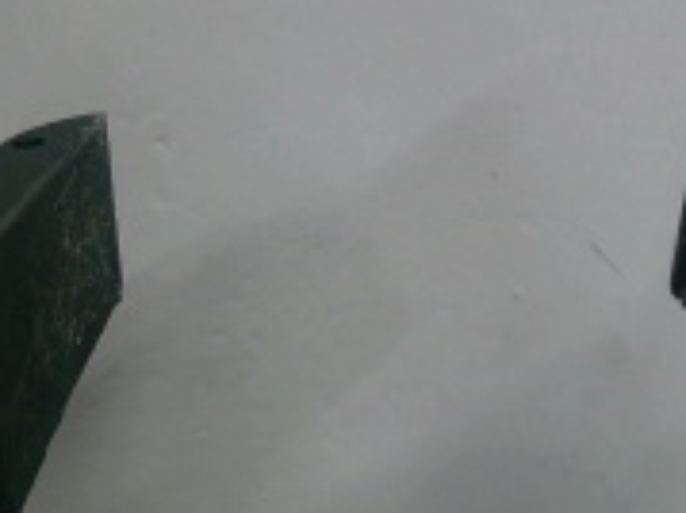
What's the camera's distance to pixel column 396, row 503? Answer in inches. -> 4.8 inches
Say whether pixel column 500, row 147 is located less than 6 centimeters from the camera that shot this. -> nope
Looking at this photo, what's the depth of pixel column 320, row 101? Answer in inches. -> 5.5 inches
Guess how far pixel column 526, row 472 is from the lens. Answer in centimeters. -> 12.7 centimeters
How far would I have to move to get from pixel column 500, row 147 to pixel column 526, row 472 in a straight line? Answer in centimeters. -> 5.4 centimeters
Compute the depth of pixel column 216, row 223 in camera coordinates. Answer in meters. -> 0.130 meters
